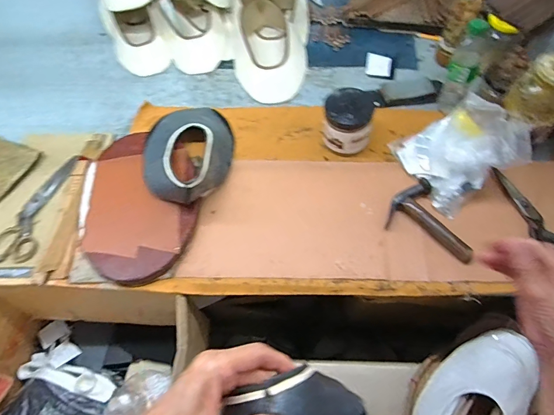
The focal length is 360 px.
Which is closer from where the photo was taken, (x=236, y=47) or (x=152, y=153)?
(x=152, y=153)

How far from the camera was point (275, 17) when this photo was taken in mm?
833

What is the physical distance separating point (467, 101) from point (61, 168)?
0.77 m

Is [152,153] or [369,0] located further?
[369,0]

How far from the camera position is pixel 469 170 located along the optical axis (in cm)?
60.2

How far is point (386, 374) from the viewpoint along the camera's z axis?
73.0 centimetres

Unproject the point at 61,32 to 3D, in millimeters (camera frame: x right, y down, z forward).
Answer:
(-563, -461, 977)

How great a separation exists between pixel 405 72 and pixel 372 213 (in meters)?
0.39

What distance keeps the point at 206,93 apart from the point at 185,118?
120 millimetres

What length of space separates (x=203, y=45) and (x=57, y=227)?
514mm

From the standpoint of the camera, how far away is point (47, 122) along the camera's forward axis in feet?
2.66

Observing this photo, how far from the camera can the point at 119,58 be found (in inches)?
35.33

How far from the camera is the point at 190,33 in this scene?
87.4 cm

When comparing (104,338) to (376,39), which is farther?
(376,39)

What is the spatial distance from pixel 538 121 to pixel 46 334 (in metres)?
1.01

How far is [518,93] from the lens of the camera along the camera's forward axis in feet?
1.91

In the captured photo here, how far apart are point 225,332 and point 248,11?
3.123 feet

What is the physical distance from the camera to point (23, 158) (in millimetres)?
754

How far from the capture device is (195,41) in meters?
0.88

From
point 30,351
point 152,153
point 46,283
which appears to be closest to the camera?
point 46,283

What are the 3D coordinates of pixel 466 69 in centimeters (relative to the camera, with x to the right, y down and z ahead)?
(34.2, -25.0, 63.3)

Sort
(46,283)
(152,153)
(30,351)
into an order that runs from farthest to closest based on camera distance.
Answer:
(30,351) > (152,153) > (46,283)

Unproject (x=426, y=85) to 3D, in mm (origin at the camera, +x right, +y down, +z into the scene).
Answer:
(322, -262, 760)
